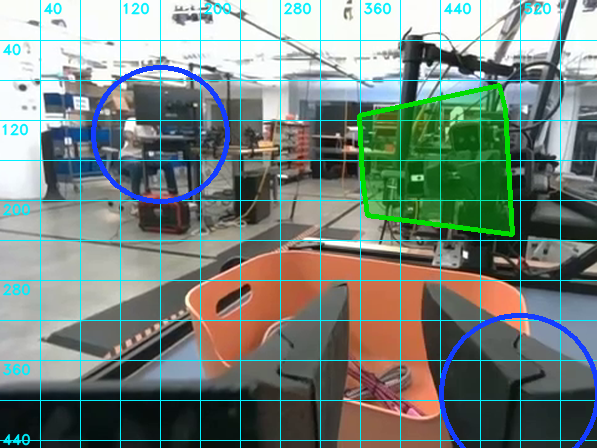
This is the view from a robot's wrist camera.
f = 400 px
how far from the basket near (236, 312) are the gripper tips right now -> about 33.1 centimeters
